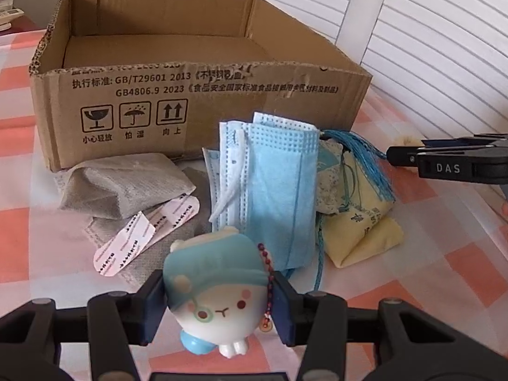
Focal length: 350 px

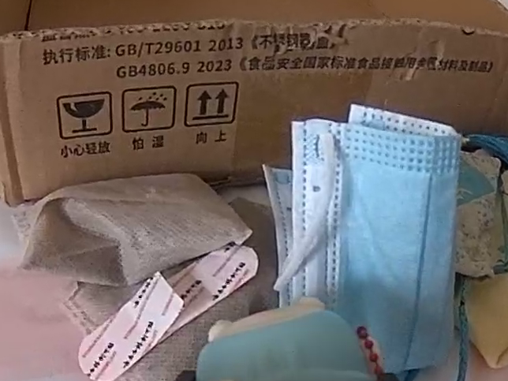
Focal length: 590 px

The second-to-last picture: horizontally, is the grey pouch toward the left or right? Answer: left
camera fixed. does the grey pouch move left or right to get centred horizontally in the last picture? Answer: right
